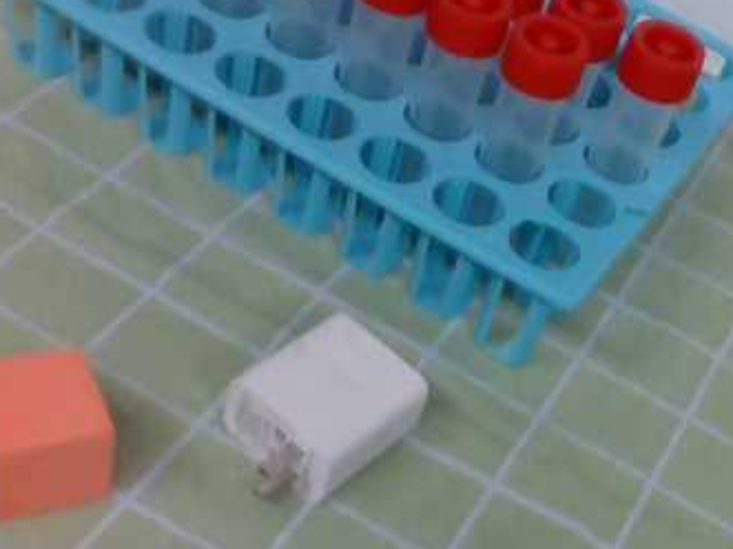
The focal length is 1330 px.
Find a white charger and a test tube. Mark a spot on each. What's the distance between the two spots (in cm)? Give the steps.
White charger: at (333, 399), depth ≈ 43.6 cm
Test tube: at (663, 56), depth ≈ 47.2 cm
Offset in the image plane ≈ 16.5 cm
Depth offset = 47.2 - 43.6 = 3.6 cm
Total distance = √(offset in the image plane² + depth offset²) = √(16.5² + 3.6²) = 16.9 cm
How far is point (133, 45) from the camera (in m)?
0.49
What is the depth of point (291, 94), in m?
0.49
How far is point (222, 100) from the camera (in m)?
0.48
